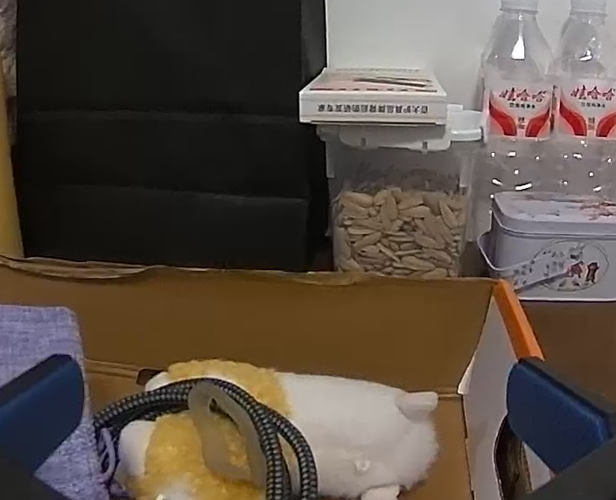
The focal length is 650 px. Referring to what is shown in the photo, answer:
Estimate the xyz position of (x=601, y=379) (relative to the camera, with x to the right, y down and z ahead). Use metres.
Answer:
(0.173, 0.079, 0.352)

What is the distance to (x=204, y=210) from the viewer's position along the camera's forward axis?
500 mm

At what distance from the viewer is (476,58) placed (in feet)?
1.770

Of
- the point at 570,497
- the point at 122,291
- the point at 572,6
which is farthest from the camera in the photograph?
the point at 572,6

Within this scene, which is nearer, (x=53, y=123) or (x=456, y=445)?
(x=456, y=445)

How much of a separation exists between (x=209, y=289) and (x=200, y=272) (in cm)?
1.0

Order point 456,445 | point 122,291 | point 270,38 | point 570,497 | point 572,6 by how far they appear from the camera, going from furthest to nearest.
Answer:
point 572,6 → point 270,38 → point 122,291 → point 456,445 → point 570,497

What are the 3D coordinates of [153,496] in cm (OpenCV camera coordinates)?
(-4.8, 7.8, 19.1)

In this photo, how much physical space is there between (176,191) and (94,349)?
17.8 centimetres

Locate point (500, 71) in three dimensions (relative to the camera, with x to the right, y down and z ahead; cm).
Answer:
(15.6, -14.3, 49.7)

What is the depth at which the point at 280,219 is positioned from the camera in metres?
0.490

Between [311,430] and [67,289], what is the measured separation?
0.176 metres

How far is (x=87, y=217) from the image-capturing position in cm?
52.4

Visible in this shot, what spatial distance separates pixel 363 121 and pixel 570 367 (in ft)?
0.672

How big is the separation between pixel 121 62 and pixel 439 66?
0.891 feet

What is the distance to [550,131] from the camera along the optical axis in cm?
50.3

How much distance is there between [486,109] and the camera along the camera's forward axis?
507mm

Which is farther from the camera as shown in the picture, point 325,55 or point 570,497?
point 325,55

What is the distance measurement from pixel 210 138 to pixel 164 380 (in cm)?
26.7

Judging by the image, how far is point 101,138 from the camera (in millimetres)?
502

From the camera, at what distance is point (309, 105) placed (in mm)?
418

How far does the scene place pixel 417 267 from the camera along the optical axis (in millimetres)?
472

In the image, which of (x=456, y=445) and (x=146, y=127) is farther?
(x=146, y=127)
